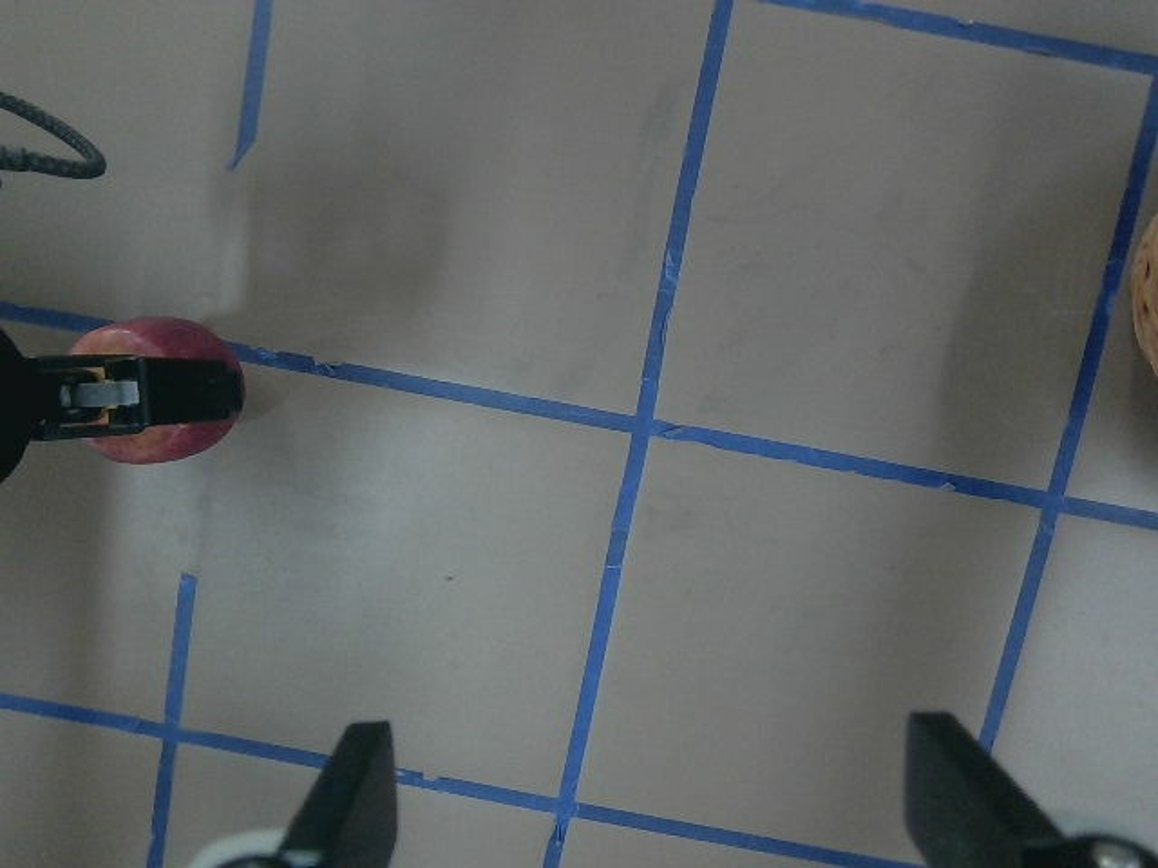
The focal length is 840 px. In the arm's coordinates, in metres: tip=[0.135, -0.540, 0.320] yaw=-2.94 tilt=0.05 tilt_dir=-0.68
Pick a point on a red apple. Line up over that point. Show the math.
Red apple: at (151, 335)
Where the gripper would land: (622, 491)
Error right in the image ≈ -0.229 m
Error up in the image ≈ 0.091 m
Image right, in the arm's axes = (cos(yaw), sin(yaw)) = (cos(-2.94), sin(-2.94)) = (-0.980, -0.200)
Image up, in the arm's axes = (-sin(yaw), cos(yaw)) = (0.200, -0.980)
Move = error right · image right + error up · image up = -0.229 · (-0.980, -0.200) + 0.091 · (0.200, -0.980) = (0.243, -0.043) m
Goal = tip + move = (0.135, -0.540) + (0.243, -0.043) = (0.378, -0.583) m
Distance to move = √(0.243² + (-0.043)²) = 0.247 m
Lined up already (within 0.02 m)? 0.247 ≥ 0.02, so no
